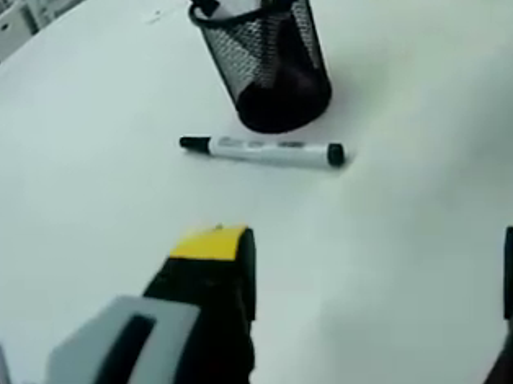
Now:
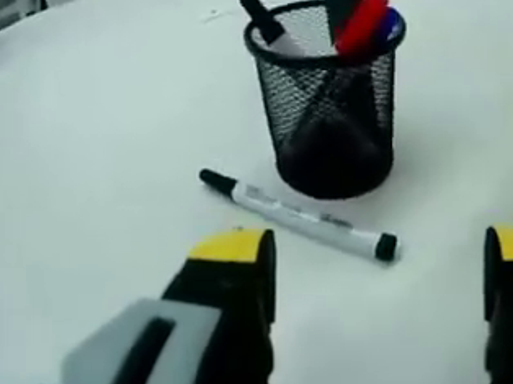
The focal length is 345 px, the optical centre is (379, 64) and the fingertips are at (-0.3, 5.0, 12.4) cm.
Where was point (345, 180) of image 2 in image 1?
[294, 113]
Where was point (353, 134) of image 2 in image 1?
[292, 74]
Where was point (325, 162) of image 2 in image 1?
[276, 101]
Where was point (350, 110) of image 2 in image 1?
[286, 54]
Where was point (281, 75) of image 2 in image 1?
[225, 39]
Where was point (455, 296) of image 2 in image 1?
[400, 191]
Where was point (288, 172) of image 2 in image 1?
[248, 118]
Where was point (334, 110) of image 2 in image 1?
[272, 57]
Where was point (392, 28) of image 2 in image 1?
out of view
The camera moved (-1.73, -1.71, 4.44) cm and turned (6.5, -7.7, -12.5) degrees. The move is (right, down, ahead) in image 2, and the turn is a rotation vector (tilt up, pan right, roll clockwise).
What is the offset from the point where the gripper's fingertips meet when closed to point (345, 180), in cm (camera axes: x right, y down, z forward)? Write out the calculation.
In image 1: (294, 113)
Lens distortion: too large to triangulate
Estimated depth ≈ 19.3 cm
Right of the camera ≈ -2.0 cm
Down from the camera ≈ 6.8 cm
From the fingertips = (right, down, depth) - fingertips = (-2.0, 6.8, 19.3) - (-0.3, 5.0, 12.4) = (-1.7, 1.8, 6.9) cm
Between the fingers? no
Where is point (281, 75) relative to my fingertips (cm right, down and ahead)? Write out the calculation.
In image 1: (225, 39)
Lens distortion: too large to triangulate
Estimated depth ≈ 16.1 cm
Right of the camera ≈ -4.7 cm
Down from the camera ≈ 0.6 cm
From the fingertips = (right, down, depth) - fingertips = (-4.7, 0.6, 16.1) - (-0.3, 5.0, 12.4) = (-4.4, -4.4, 3.7) cm
Between the fingers? no
